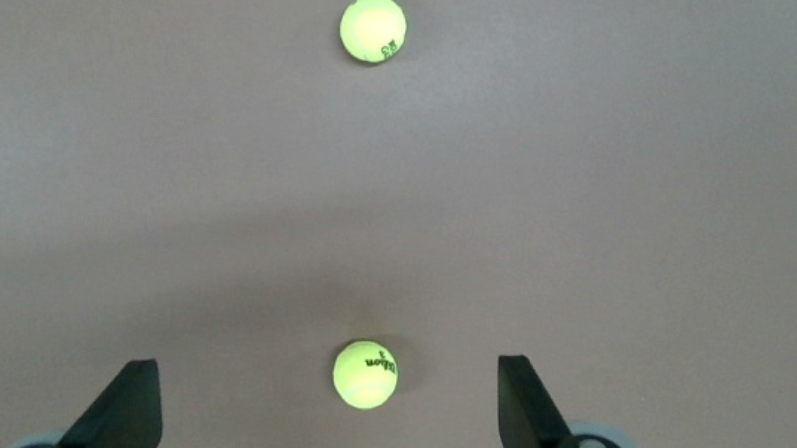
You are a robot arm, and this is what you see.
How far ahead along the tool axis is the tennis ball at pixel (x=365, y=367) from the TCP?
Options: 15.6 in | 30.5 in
15.6 in
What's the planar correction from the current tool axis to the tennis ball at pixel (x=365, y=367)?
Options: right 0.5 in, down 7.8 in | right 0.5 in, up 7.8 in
right 0.5 in, down 7.8 in
